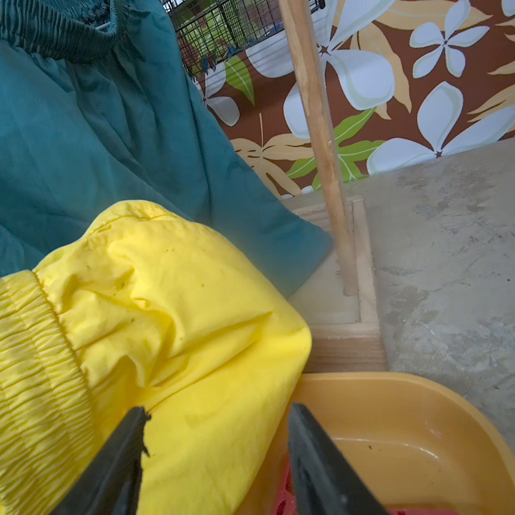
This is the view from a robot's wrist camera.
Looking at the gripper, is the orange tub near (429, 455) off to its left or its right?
right
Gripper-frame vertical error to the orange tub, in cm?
down: 12.6
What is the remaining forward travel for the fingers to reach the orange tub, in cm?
6.7
